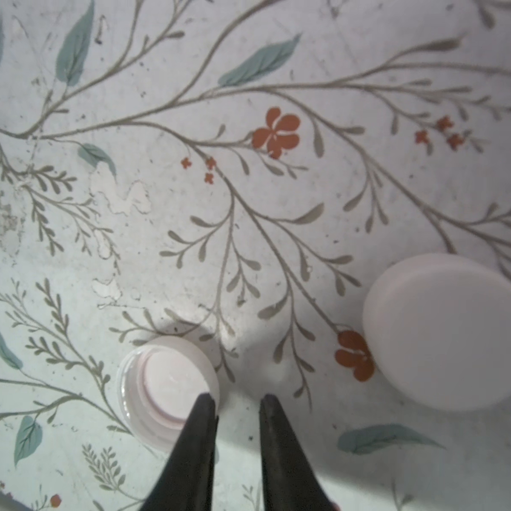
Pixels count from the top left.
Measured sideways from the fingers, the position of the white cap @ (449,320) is 57 mm right.
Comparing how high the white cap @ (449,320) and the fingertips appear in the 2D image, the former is higher.
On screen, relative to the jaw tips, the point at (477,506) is lower.
